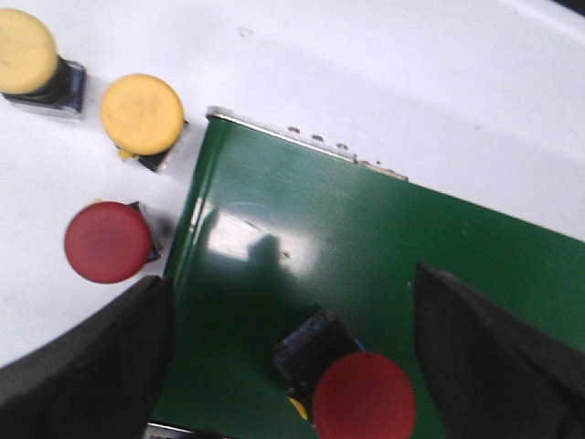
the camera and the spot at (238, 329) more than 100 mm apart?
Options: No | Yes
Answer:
Yes
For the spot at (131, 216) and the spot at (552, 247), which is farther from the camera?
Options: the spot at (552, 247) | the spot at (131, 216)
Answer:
the spot at (552, 247)
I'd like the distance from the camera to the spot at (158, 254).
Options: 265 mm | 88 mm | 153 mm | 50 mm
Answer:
265 mm
